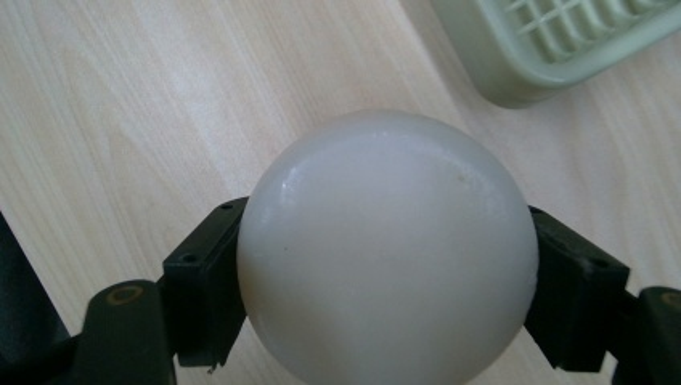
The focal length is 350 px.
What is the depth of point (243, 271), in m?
0.076
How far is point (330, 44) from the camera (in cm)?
15.2
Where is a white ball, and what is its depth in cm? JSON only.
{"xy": [389, 259], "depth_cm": 7.0}
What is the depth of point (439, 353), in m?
0.073
